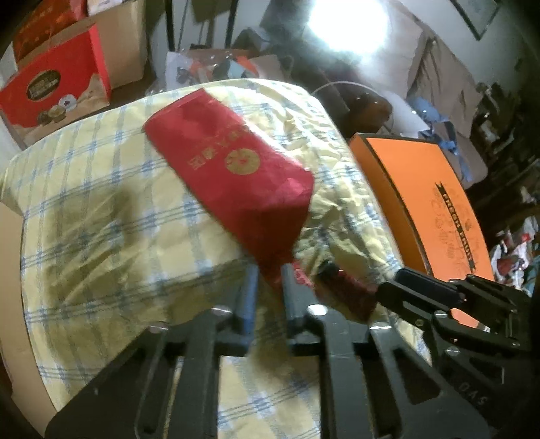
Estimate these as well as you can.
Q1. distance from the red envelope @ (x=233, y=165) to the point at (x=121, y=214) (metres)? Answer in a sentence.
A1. The actual distance between the red envelope @ (x=233, y=165) and the point at (x=121, y=214) is close to 0.088 m.

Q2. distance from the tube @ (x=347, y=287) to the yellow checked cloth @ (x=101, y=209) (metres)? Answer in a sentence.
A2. The actual distance between the tube @ (x=347, y=287) and the yellow checked cloth @ (x=101, y=209) is close to 0.188 m.

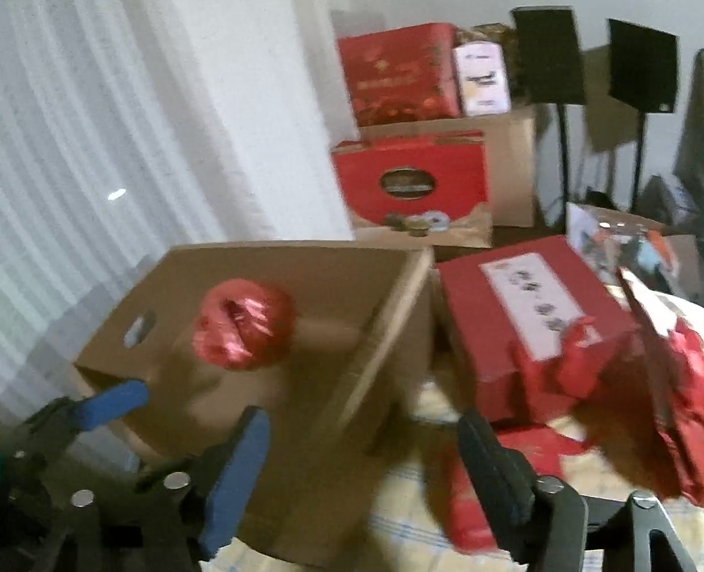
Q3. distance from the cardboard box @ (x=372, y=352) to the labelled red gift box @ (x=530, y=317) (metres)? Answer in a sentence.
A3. The actual distance between the cardboard box @ (x=372, y=352) and the labelled red gift box @ (x=530, y=317) is close to 0.108 m.

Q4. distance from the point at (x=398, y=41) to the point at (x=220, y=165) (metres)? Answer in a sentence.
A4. The actual distance between the point at (x=398, y=41) and the point at (x=220, y=165) is close to 0.426 m.

